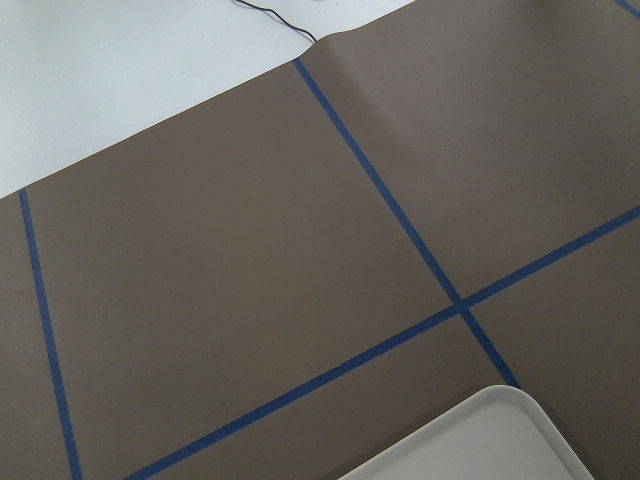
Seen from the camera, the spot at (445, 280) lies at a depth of 18 in.
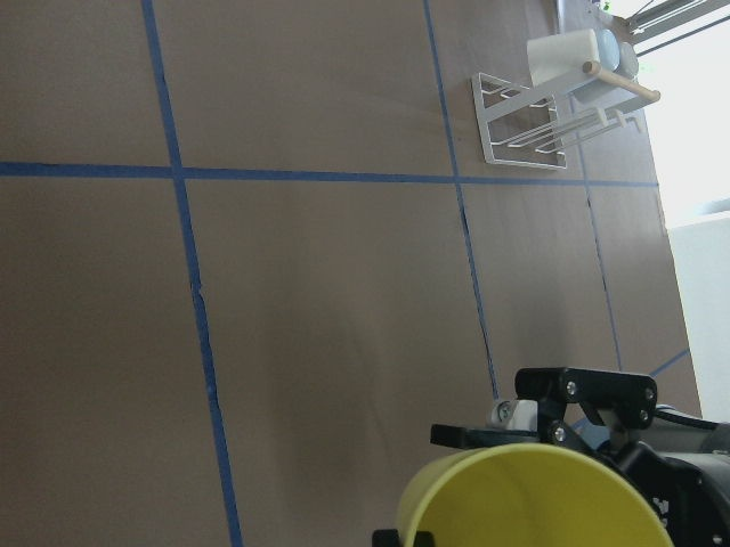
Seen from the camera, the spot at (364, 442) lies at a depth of 22 in.
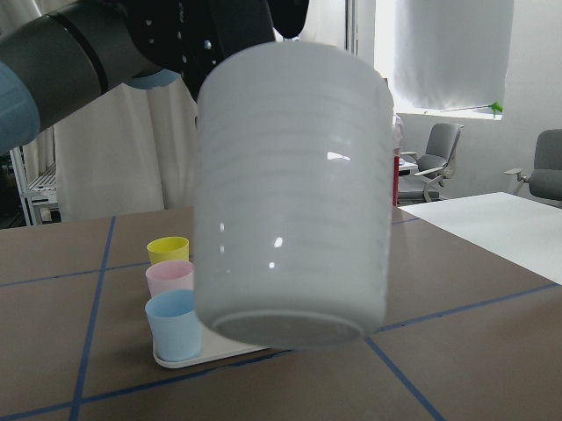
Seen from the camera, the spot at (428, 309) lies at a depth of 26 in.
